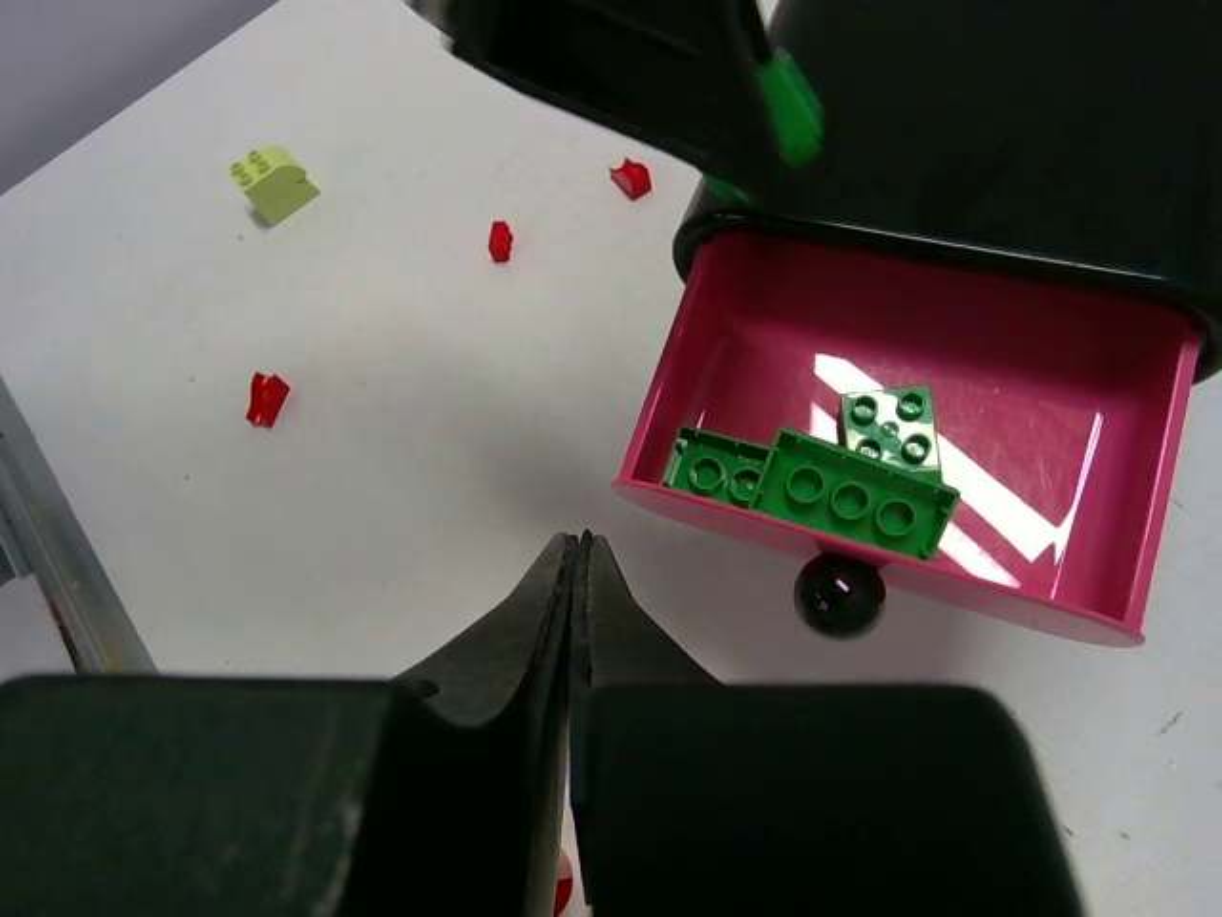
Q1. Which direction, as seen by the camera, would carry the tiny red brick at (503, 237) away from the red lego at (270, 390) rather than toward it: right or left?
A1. right

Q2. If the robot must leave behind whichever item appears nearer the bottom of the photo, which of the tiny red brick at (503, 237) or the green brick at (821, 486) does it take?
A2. the tiny red brick

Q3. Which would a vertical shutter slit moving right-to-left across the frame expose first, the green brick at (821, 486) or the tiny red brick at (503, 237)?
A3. the green brick

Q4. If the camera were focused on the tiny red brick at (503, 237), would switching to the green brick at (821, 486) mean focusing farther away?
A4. no

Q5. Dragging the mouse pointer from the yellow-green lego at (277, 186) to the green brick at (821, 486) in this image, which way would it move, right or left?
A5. right

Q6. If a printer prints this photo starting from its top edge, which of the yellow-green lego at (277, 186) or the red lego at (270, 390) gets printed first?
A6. the yellow-green lego

